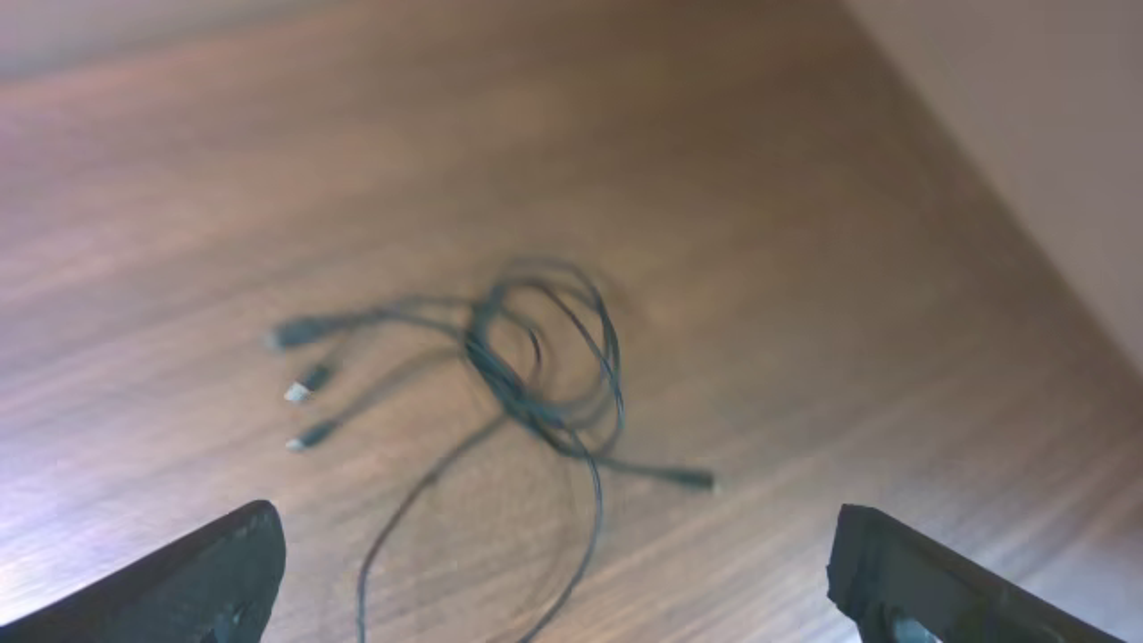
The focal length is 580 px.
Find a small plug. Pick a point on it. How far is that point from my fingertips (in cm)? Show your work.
Where the fingertips would meet: pixel (564, 532), depth ≈ 9.5 cm
Small plug: pixel (315, 377), depth ≈ 38.8 cm
Forward = object depth − fingertip depth = 38.8 − 9.5 = 29.3 cm
Right of the fingertips ≈ -16.8 cm
Down from the fingertips ≈ 0.4 cm
Straight-line distance = √(forward² + right² + down²) = √(29.3² + (-16.8)² + 0.4²) = 33.8 cm
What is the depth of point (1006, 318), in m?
0.47
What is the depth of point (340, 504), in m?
0.36
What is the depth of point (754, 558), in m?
0.38
